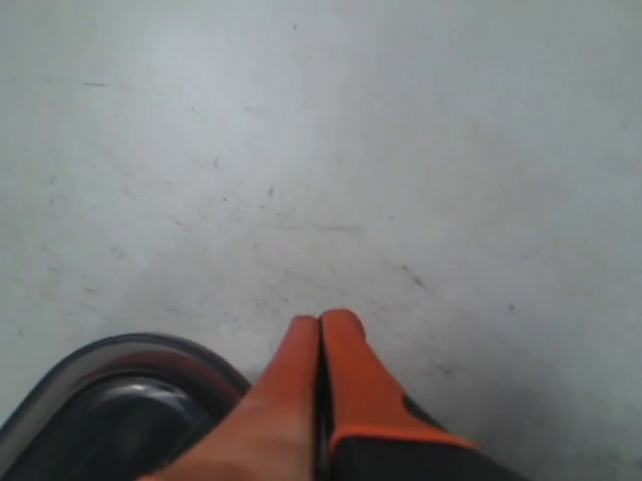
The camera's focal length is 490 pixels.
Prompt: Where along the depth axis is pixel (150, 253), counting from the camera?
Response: Approx. 0.208 metres.

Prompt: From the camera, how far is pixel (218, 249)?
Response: Approx. 0.199 metres.

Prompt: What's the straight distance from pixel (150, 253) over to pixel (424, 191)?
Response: Approx. 0.115 metres.

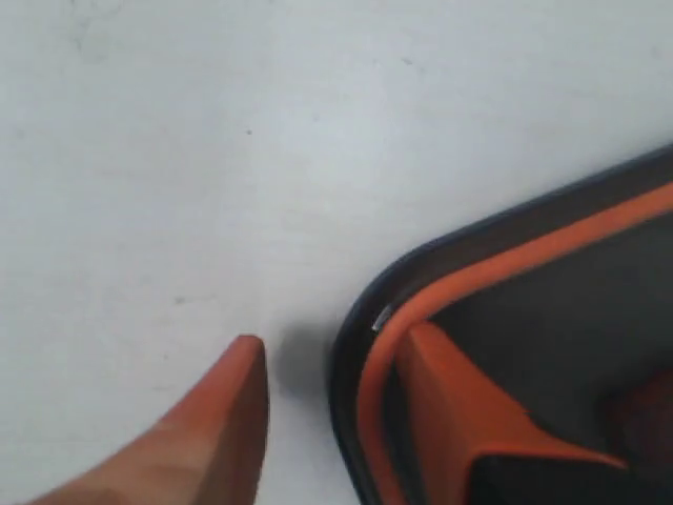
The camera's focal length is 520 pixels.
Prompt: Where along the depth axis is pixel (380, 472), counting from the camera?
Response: Approx. 0.123 metres.

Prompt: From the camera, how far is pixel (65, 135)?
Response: Approx. 0.115 metres.

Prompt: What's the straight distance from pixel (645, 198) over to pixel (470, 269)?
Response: Approx. 0.042 metres.

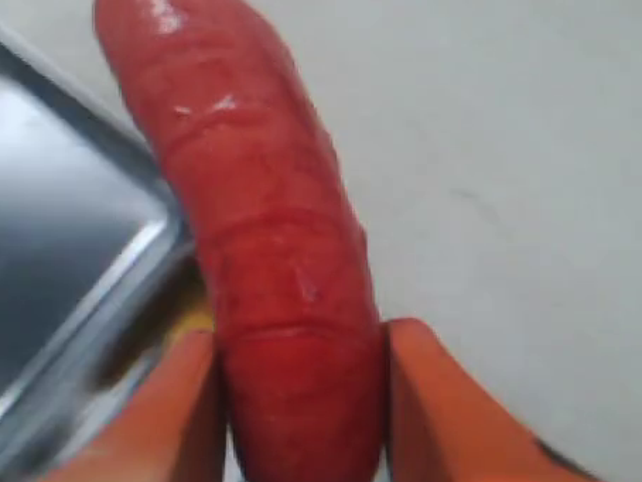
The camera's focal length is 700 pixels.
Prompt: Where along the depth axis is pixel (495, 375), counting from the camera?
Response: Approx. 0.271 metres.

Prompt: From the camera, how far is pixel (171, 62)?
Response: Approx. 0.105 metres.

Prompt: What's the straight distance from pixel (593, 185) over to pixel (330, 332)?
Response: Approx. 0.203 metres.

